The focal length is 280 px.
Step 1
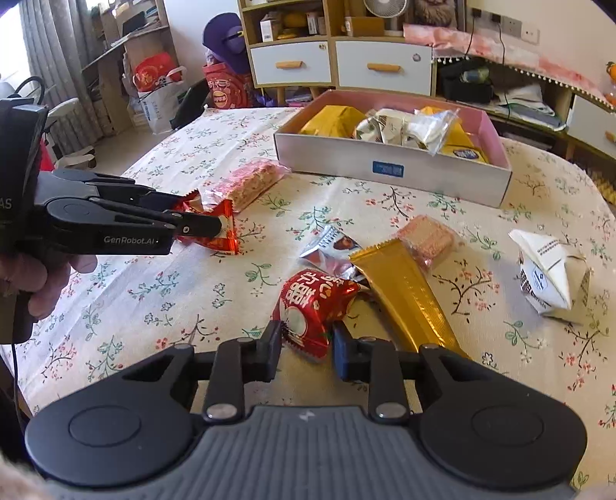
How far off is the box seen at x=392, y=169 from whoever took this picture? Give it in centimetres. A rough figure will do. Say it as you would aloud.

Twenty-seven centimetres.

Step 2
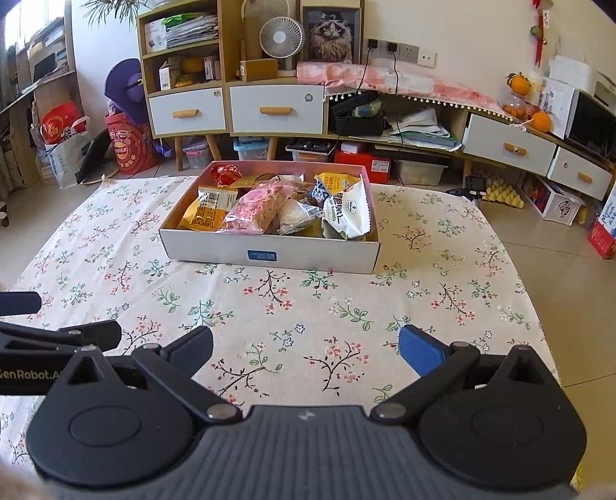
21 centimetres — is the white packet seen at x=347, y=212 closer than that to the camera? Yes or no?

No.

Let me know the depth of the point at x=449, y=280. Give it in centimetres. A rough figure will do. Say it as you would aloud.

Thirty-two centimetres.

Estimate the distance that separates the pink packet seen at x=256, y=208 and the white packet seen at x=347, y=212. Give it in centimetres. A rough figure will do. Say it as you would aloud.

Ten centimetres.

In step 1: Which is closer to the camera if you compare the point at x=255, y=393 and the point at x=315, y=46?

The point at x=255, y=393.

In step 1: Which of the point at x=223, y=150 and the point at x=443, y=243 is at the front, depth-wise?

The point at x=443, y=243.

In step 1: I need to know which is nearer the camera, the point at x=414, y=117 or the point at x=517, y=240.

The point at x=517, y=240.

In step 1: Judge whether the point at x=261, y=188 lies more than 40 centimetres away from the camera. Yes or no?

No.

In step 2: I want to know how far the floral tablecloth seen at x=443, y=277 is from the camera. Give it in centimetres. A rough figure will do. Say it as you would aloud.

Thirty-two centimetres.

